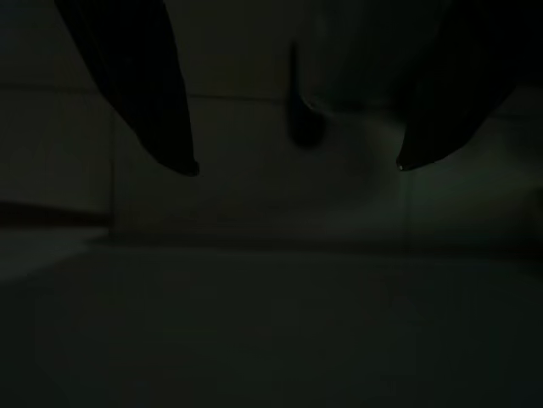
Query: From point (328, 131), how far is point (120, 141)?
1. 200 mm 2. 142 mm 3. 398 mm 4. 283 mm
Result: 3.
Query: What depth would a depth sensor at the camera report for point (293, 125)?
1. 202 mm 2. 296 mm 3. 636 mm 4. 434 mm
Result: 3.
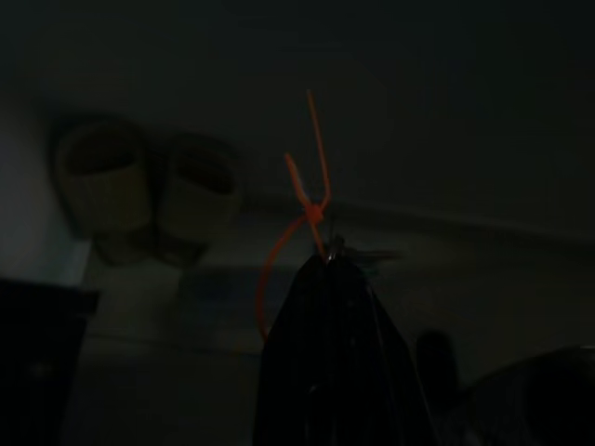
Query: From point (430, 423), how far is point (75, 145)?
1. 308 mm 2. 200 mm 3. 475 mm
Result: 3.
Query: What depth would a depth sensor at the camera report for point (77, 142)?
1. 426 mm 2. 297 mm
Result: 1.
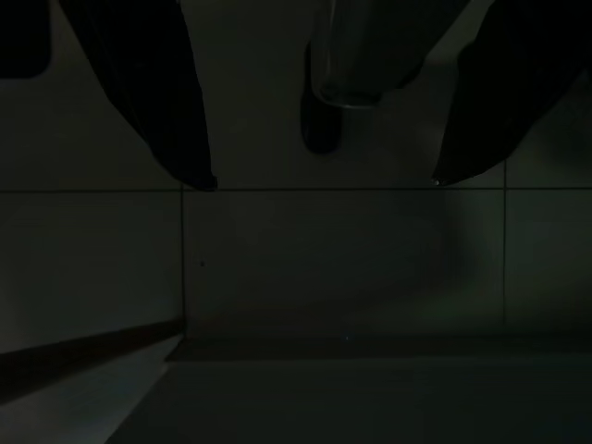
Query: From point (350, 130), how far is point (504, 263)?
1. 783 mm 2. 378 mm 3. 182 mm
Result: 2.
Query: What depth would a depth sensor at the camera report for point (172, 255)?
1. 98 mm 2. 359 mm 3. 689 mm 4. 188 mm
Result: 3.
